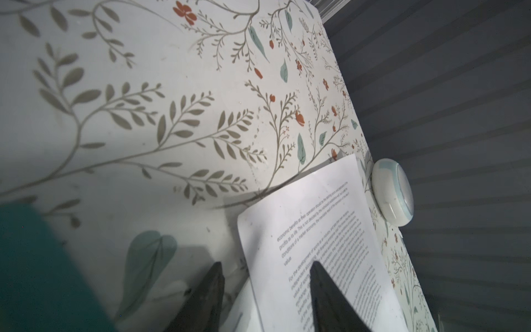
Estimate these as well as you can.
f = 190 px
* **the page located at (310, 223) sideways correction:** 1.7 in to the right.
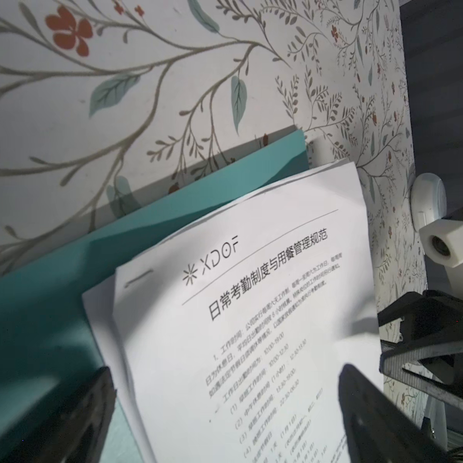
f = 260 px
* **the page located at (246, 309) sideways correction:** 0.6 in to the right.
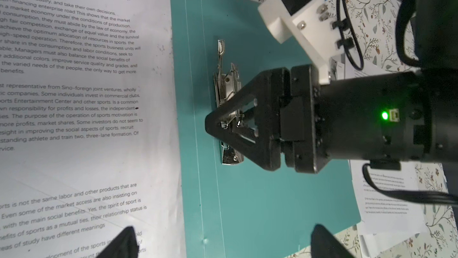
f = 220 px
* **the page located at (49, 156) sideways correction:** 5.2 in to the left.
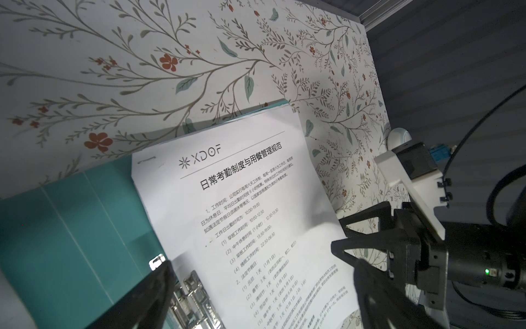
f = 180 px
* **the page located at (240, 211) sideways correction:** 0.9 in to the left.
